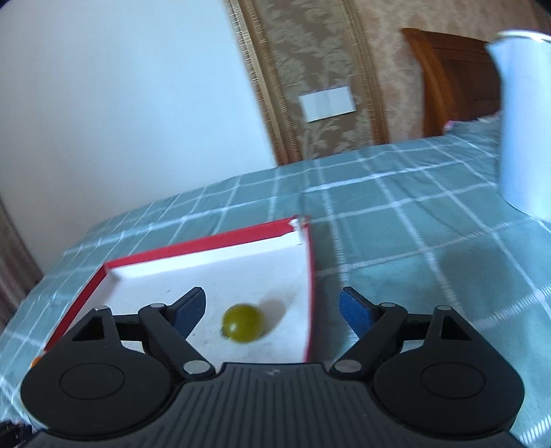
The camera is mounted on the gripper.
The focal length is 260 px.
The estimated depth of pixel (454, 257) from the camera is 21 cm.
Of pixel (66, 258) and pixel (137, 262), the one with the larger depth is pixel (66, 258).
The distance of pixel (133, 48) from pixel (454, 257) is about 100 cm.
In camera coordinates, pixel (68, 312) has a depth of 25 cm.
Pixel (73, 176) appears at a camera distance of 76 cm.
